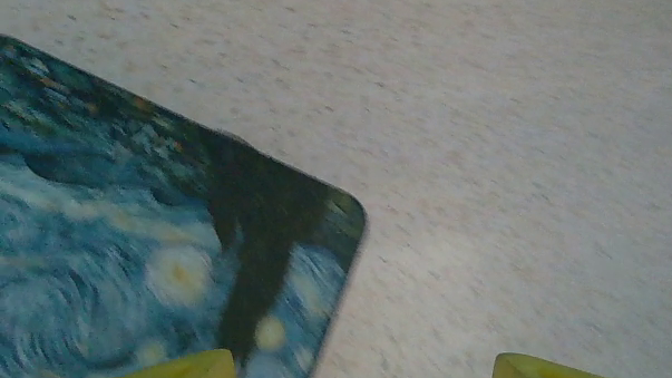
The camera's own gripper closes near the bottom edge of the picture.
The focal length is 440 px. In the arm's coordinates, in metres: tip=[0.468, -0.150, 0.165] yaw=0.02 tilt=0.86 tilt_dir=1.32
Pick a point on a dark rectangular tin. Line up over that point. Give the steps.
Dark rectangular tin: pixel (112, 272)
Where the gripper would land: (301, 374)
Error right in the image ~ -0.069 m
Error up in the image ~ 0.032 m
Image right, in the arm's axes = (cos(yaw), sin(yaw)) = (cos(0.02), sin(0.02)) = (1.000, 0.020)
Image up, in the arm's axes = (-sin(yaw), cos(yaw)) = (-0.020, 1.000)
Move = error right * image right + error up * image up = -0.069 * (1.000, 0.020) + 0.032 * (-0.020, 1.000) = (-0.070, 0.031) m
Goal = tip + move = (0.468, -0.150) + (-0.070, 0.031) = (0.398, -0.119) m
Distance to move = sqrt((-0.070)**2 + 0.031**2) = 0.077 m
Lined up to begin with (within 0.02 m)? 0.077 >= 0.02, so no
